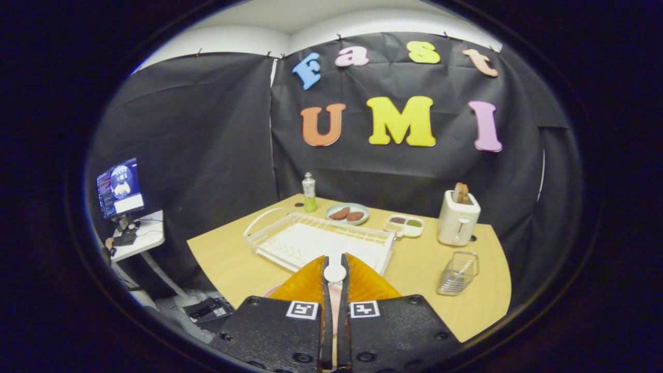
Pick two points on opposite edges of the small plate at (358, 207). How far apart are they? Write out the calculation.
Physical span ≈ 20.0 cm
Edge pixels: (327, 208), (368, 216)
Apparent span = sqrt((368 - 327)^2 + (216 - 208)^2) = 42 px
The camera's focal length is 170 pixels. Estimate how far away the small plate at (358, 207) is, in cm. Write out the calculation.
Depth = focal length * physical span / apparent span = 170 * 20.0 / 42 = 81.0 cm
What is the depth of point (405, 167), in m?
0.788
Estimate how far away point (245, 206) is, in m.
0.985
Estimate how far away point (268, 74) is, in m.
0.876
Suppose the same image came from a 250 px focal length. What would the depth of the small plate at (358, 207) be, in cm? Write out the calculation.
Depth = focal length * physical span / apparent span = 250 * 20.0 / 42 = 119.0 cm
